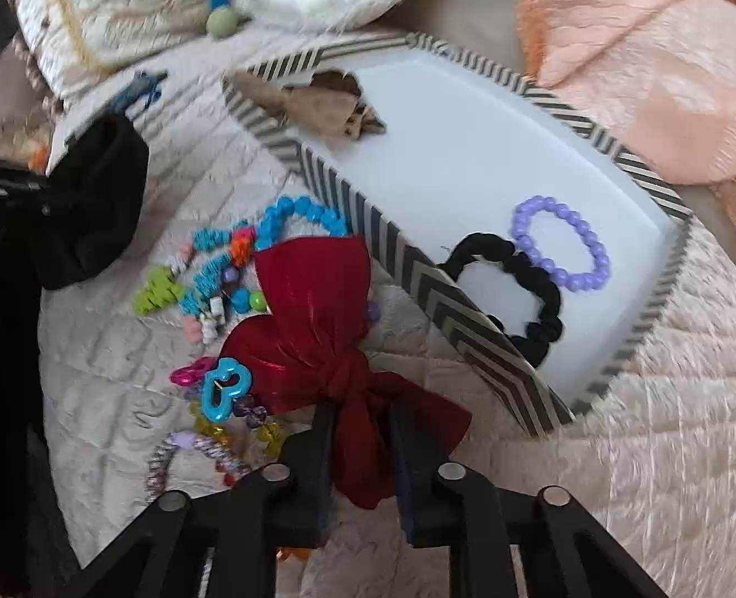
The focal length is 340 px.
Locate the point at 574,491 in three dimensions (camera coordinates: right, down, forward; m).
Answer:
(0.092, 0.082, 0.112)

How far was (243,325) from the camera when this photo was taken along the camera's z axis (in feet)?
0.404

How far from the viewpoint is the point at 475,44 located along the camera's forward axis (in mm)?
397

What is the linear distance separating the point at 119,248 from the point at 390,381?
14.7cm

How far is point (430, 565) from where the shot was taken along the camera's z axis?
0.098 metres

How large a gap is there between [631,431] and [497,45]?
50.1 cm

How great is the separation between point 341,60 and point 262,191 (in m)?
0.192

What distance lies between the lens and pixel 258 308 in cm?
14.5

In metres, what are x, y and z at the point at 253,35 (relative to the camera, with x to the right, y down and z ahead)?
(-0.180, -0.440, 0.415)

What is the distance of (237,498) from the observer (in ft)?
0.205

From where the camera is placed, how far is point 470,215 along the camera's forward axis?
18.6 centimetres

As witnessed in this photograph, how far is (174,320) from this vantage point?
145mm

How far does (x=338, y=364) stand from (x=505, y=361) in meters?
0.060

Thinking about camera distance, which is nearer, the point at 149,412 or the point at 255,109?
the point at 149,412

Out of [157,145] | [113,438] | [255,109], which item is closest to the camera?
[113,438]

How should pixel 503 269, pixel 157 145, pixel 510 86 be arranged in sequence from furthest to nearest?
pixel 510 86 → pixel 157 145 → pixel 503 269

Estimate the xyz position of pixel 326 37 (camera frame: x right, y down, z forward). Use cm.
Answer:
(-5.5, -38.0, 38.5)

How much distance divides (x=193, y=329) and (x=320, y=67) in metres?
0.274

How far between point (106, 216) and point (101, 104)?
15.77 inches

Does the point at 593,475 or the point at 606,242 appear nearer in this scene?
the point at 593,475

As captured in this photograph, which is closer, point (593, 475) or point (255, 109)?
point (593, 475)

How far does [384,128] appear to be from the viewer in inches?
8.86

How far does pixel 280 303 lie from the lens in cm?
12.4
